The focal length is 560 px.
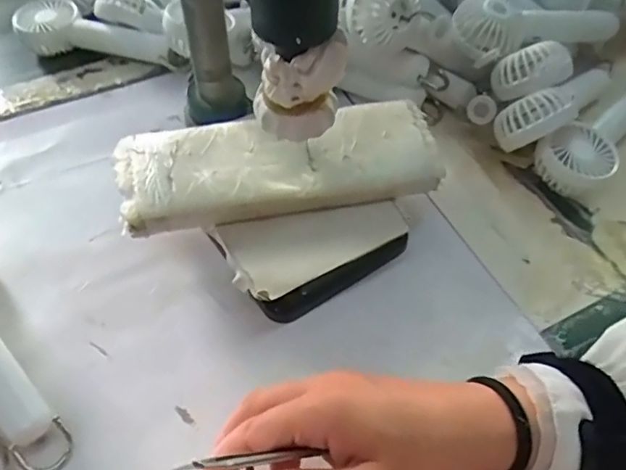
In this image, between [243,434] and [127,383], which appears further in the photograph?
[127,383]

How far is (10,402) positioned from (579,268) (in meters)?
0.373

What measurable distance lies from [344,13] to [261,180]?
0.154 meters

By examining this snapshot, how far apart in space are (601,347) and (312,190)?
191 millimetres

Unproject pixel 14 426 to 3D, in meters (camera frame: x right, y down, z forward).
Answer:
(-0.162, 0.104, 0.305)

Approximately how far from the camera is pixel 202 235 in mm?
395

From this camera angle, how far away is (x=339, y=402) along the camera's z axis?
0.253 metres

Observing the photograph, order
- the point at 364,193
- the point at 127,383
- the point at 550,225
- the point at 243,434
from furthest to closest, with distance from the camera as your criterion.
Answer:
the point at 550,225 → the point at 364,193 → the point at 127,383 → the point at 243,434

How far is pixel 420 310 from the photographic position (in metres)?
0.381

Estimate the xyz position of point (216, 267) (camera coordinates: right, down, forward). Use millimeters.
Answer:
(-67, 22, 387)

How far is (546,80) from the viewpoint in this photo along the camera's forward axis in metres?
0.414

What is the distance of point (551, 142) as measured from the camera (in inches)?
16.46

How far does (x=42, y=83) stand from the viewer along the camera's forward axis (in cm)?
49.5

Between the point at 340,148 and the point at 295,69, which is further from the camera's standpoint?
the point at 340,148

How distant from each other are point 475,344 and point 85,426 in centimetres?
24.5

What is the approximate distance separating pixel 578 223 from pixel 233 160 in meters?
0.262

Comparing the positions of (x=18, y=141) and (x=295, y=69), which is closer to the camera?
(x=295, y=69)

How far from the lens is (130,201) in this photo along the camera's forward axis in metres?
0.356

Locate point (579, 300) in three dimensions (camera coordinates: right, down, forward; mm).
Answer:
(183, 45, 386)

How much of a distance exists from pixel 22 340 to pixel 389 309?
0.238 meters

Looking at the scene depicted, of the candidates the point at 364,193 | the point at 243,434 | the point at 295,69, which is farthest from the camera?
the point at 364,193

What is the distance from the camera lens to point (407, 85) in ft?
1.540

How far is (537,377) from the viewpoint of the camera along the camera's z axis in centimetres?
27.3
